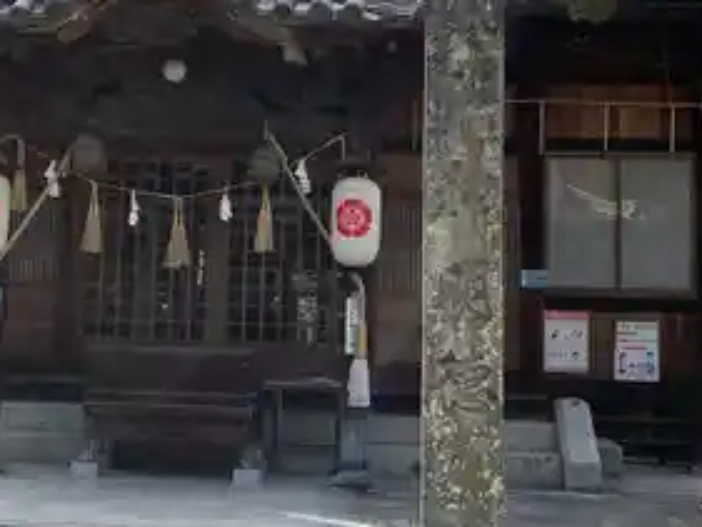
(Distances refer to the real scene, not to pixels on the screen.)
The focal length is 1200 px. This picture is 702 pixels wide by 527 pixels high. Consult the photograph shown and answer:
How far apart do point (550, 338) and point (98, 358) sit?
4.61 m

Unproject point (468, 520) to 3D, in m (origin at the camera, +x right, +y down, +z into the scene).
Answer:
(0.51, 1.13, 5.42)

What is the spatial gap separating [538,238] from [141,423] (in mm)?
4491

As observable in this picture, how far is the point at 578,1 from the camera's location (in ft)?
24.5

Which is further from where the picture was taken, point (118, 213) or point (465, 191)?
point (118, 213)

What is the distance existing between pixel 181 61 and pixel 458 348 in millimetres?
7120

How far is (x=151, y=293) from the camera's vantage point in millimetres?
12119

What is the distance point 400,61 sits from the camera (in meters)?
12.1

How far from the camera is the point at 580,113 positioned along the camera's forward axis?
12702 mm

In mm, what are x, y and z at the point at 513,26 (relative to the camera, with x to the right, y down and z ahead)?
(1623, -2403, 12168)

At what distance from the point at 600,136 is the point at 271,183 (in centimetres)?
356

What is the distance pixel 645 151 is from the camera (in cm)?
1261

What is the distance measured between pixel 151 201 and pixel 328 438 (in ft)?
9.78

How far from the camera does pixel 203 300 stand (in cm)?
1200

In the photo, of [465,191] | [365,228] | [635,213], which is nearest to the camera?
[465,191]

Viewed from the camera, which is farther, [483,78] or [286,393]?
[286,393]

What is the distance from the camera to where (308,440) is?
38.5 feet

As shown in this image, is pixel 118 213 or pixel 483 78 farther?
pixel 118 213

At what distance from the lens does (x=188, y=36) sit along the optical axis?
11.4m

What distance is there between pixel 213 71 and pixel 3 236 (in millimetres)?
2700

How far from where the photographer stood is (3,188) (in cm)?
1092

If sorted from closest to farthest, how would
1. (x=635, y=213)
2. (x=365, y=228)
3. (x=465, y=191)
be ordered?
(x=465, y=191) → (x=365, y=228) → (x=635, y=213)

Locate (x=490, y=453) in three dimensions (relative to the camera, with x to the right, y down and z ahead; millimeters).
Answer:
(611, 837, 5438)
